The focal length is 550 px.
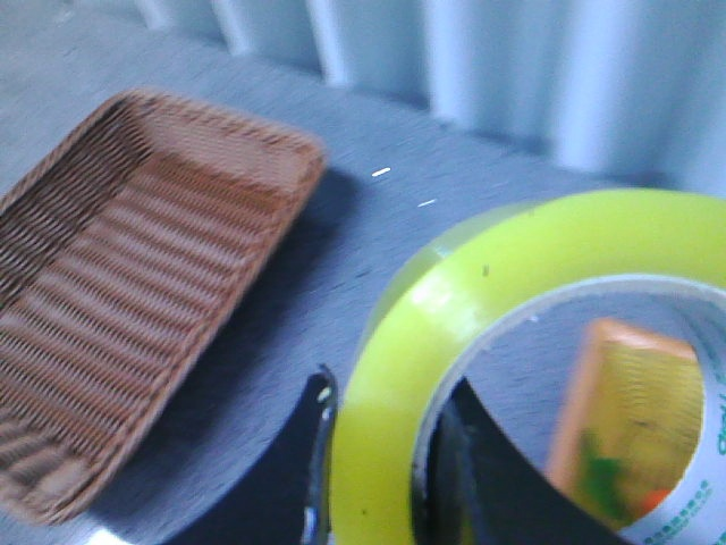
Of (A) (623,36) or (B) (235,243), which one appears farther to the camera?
(B) (235,243)

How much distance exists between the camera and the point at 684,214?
8.5 cm

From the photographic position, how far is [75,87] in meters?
0.664

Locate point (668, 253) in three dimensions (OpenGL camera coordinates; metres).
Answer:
(0.045, 0.001, -0.084)

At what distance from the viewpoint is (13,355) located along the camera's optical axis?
446 mm

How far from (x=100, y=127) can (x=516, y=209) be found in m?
0.531

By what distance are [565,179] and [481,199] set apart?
7.7 cm

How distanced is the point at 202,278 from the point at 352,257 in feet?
0.417

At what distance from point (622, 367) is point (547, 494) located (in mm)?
313

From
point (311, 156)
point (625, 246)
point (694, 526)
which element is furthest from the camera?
point (311, 156)

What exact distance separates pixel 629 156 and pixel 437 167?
171 millimetres

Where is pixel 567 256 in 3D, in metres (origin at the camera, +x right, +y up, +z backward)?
(0.030, 0.001, -0.084)

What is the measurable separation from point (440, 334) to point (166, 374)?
316mm

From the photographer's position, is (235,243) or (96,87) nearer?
(235,243)

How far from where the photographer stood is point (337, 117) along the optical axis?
1.899 ft

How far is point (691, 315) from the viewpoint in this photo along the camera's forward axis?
103 millimetres

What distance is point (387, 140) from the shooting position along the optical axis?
0.551 metres

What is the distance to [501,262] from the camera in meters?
0.085

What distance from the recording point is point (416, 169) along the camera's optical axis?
524 mm

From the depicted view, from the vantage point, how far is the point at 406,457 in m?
0.088

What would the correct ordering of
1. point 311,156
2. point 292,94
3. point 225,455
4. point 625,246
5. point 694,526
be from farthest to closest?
point 292,94, point 311,156, point 225,455, point 694,526, point 625,246

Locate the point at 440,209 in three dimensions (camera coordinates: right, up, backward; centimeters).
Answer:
(6.5, 4.5, -49.3)
